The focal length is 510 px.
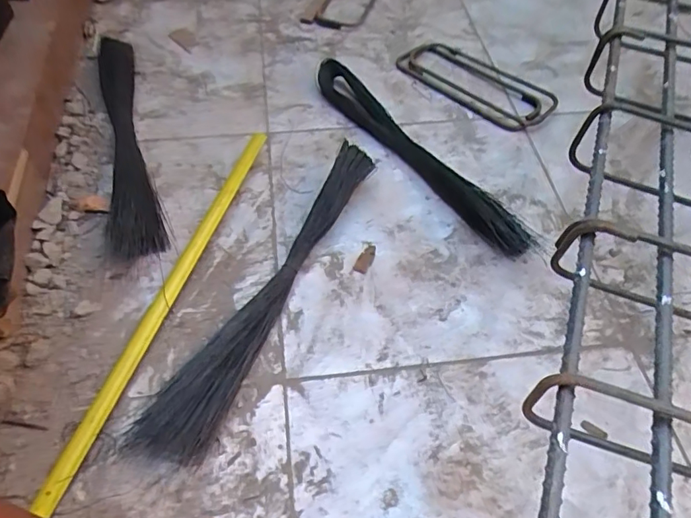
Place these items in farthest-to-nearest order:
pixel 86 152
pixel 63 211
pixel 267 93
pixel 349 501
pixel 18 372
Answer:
pixel 267 93 > pixel 86 152 > pixel 63 211 > pixel 18 372 > pixel 349 501

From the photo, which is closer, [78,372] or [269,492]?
[269,492]

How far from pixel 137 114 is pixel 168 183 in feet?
0.501

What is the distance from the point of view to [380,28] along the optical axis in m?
0.981

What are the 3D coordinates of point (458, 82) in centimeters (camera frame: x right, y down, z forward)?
(19.5, -30.5, 87.5)

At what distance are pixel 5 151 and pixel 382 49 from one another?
0.632 m

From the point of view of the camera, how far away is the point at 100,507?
1.522 ft

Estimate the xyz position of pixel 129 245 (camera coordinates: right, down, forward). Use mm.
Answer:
(-267, -17, 626)

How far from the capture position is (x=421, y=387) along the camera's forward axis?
0.549m

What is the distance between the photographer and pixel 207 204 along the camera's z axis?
2.231 ft

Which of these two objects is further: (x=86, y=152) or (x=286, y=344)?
(x=86, y=152)

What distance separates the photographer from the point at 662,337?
363mm

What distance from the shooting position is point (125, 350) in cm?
54.7

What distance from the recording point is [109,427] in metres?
0.511

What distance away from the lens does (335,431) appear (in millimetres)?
520

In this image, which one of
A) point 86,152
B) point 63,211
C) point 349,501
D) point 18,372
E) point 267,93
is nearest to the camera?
point 349,501

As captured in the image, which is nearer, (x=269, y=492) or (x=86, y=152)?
(x=269, y=492)

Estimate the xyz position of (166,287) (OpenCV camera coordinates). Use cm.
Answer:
(-20.7, 3.2, 58.4)

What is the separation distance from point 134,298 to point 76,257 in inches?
3.69

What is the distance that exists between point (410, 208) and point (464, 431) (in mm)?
301

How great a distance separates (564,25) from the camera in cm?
99.3

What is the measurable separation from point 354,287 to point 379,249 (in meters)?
0.066

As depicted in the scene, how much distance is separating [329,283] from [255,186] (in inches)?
7.36
